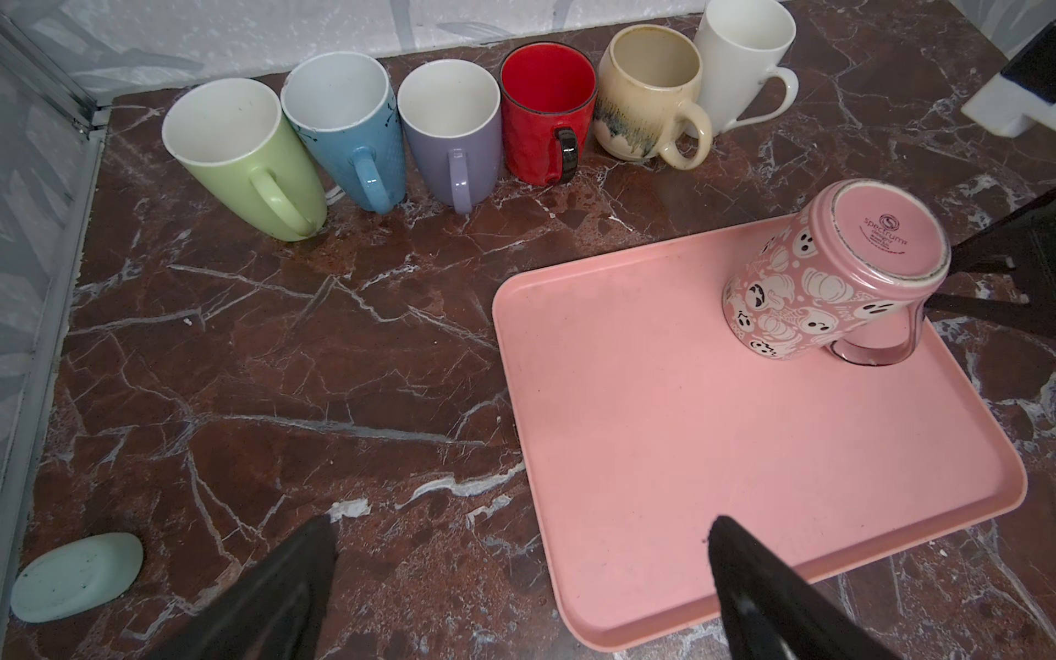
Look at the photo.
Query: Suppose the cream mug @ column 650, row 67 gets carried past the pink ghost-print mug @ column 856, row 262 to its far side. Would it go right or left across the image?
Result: right
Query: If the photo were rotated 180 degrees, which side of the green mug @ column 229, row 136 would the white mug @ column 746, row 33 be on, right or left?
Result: left
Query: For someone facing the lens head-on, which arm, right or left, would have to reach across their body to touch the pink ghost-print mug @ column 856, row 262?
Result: right
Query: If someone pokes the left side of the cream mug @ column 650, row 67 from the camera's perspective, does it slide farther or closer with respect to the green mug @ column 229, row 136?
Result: farther
